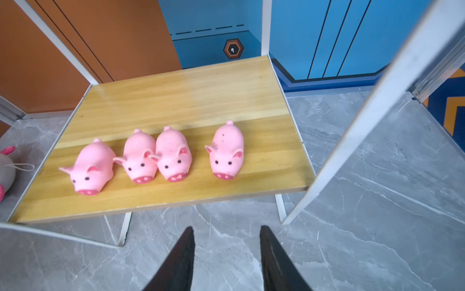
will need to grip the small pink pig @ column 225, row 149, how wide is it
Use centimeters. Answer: ~3.0 cm
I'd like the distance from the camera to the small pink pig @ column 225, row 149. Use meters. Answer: ~0.137 m
